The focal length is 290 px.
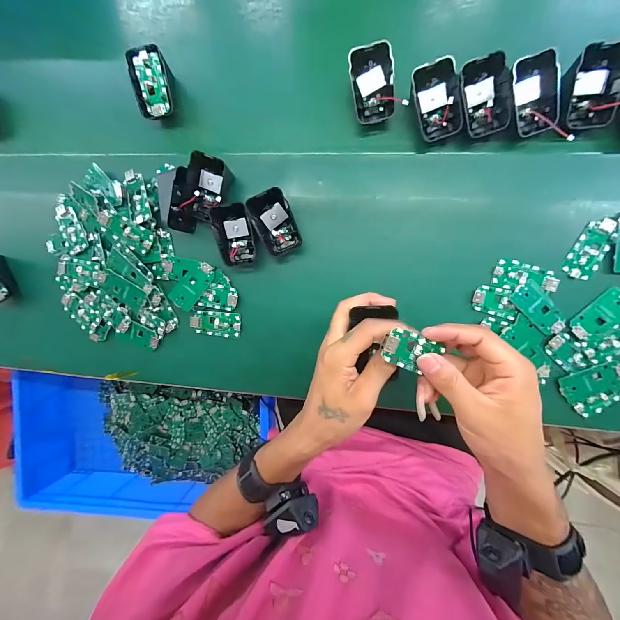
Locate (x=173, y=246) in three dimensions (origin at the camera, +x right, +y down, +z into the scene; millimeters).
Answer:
(-175, -82, 372)

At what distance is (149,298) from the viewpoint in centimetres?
36.7

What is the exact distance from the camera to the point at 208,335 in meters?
0.37

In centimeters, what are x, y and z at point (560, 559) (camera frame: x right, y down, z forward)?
(20.6, 20.5, 23.8)

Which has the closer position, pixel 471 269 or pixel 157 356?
pixel 471 269

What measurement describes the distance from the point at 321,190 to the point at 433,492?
0.43 metres

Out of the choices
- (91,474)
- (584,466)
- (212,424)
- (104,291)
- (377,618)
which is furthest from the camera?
(91,474)

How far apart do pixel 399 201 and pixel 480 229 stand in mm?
95

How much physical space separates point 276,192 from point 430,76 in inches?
7.73

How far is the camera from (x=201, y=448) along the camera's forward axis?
2.453ft

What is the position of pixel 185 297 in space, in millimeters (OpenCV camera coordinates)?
(-154, -16, 356)

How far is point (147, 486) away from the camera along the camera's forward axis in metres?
0.77

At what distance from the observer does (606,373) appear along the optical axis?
0.31 meters

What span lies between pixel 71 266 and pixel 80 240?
1.49 inches

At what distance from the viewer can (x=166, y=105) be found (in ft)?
1.16

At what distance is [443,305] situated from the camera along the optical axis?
343 millimetres

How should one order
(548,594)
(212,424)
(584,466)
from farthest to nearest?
(212,424), (584,466), (548,594)

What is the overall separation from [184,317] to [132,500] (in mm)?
702

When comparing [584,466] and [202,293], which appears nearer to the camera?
[202,293]

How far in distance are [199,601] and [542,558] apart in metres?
0.28

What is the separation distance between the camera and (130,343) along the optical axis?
1.264 ft

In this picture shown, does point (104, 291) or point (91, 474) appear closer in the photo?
point (104, 291)

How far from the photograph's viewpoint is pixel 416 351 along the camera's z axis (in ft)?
0.79
